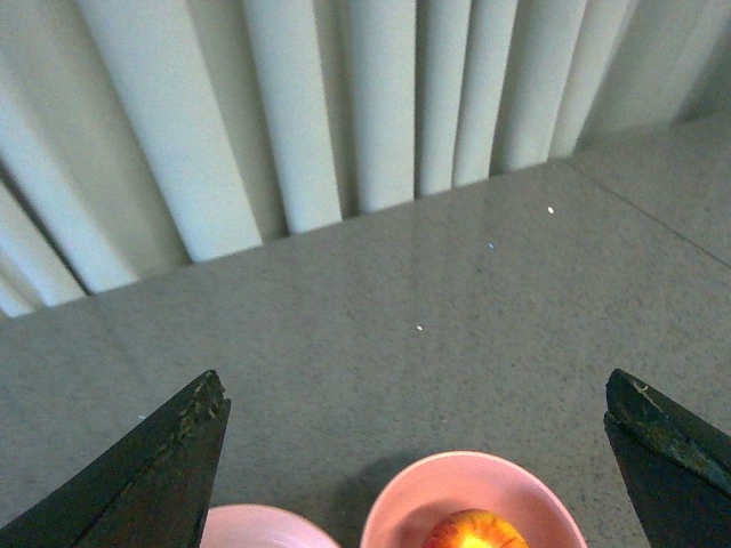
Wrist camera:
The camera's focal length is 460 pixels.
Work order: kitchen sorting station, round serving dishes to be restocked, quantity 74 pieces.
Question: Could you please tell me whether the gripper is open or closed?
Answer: It is open.

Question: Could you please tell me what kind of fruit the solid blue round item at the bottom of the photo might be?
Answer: The round, fruit-like item is actually red and yellow, not solid blue.

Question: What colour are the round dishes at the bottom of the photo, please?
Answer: The round dishes are pink.

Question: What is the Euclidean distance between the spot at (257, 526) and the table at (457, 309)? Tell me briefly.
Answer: That's roughly 27 cm.

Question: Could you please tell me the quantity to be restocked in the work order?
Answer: 74 pieces

